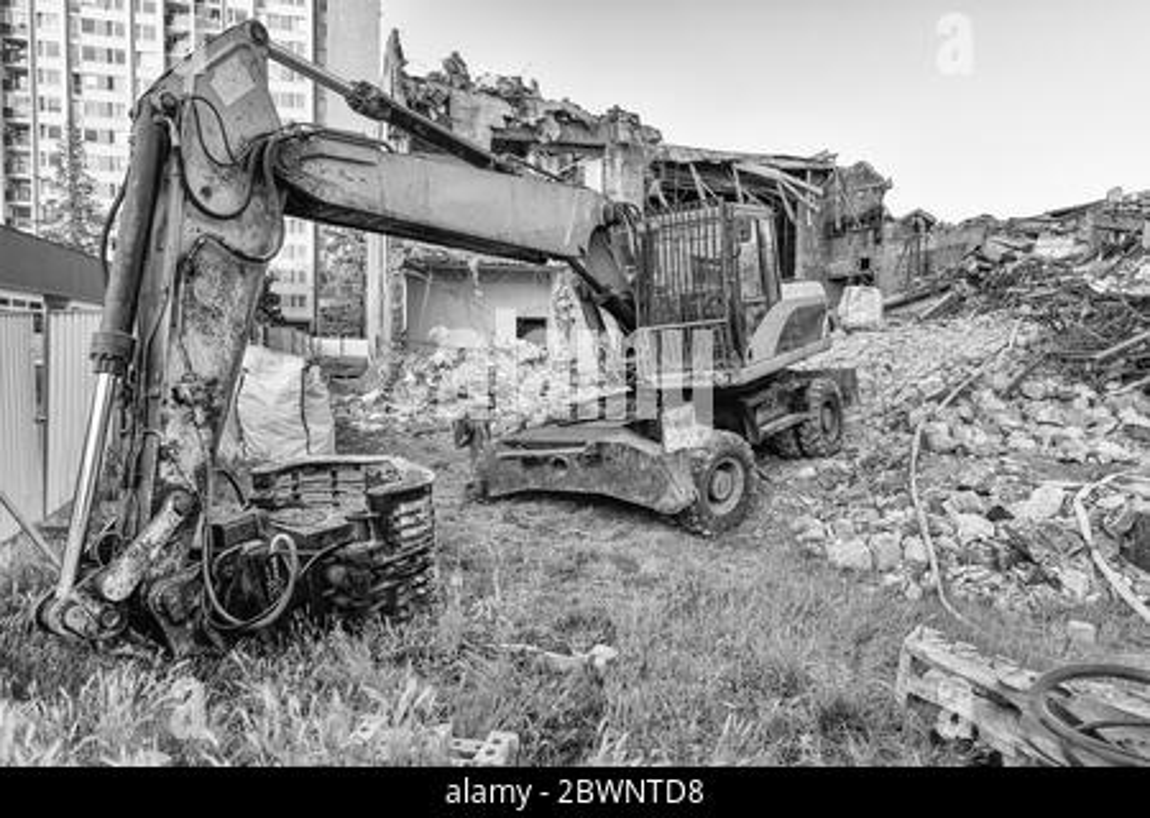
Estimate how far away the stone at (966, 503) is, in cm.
563.7
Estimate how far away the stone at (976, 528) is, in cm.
522.3
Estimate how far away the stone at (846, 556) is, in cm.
502.7
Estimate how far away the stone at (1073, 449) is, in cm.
688.1
